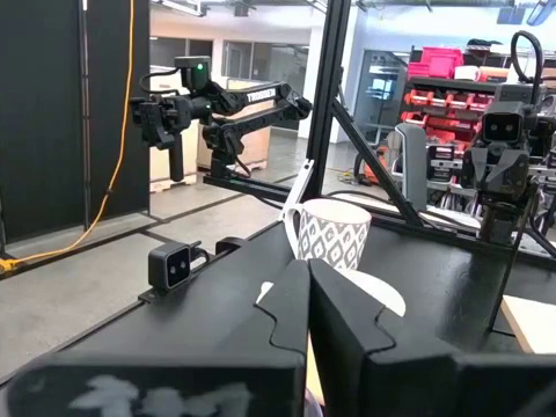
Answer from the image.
Depth to the spot at 68,94, please.
A: 3.50 m
B: 2.35 m
C: 1.57 m
D: 5.23 m
B
Which one is closer up, the spot at 175,262 or the spot at 125,284?
A: the spot at 125,284
B: the spot at 175,262
B
Give me the range from the camera to the spot at 190,218.
A: 3.34 m
B: 1.90 m
C: 5.88 m
D: 1.08 m
A
If I'm looking through this camera, how far away is the spot at 528,277?
A: 0.96 m
B: 0.60 m
C: 0.37 m
D: 0.23 m
B
